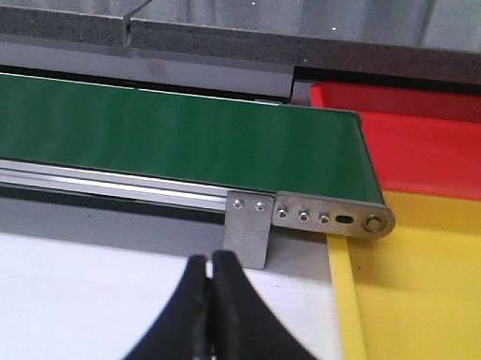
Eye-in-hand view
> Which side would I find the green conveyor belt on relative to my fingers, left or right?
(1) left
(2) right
(1)
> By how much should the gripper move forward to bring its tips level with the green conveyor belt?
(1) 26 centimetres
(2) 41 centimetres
(1)
